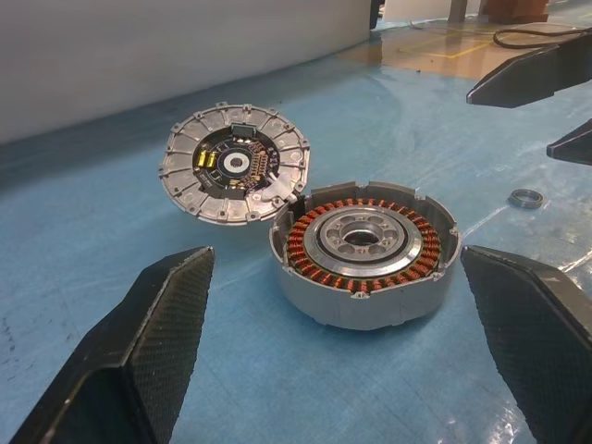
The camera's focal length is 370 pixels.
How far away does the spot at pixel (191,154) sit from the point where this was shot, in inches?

about 8.7 in

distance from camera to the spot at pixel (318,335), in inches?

about 6.8 in

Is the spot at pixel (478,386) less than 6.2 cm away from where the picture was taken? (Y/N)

N

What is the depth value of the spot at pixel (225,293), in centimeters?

about 20.2 cm

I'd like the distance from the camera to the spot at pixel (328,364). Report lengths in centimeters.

about 16.0 cm

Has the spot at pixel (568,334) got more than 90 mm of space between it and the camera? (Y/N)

N

